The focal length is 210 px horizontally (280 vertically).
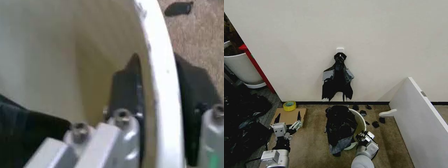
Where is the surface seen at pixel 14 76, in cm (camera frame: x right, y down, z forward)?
(-9.0, -0.6, 20.6)

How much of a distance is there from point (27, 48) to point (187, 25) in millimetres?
281

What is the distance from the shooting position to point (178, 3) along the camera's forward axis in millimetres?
390

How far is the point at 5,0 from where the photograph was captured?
0.586 feet

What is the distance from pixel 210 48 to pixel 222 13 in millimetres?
55

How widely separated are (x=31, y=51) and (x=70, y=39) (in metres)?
0.04

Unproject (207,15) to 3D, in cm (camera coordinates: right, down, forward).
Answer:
(17.2, -9.2, 36.0)

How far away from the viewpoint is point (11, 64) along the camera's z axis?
0.20 meters

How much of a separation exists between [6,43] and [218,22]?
32.4 cm

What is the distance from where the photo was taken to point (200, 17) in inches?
14.36

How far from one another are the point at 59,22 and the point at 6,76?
6.5 cm

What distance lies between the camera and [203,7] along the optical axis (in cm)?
36.7

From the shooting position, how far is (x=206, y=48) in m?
0.34

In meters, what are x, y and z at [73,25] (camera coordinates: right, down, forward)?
(-0.033, -0.038, 0.183)

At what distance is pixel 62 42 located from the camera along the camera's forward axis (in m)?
0.20

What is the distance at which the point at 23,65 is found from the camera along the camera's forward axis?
205 millimetres

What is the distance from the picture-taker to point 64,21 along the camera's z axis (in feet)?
0.60

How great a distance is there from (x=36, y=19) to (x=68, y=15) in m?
0.03
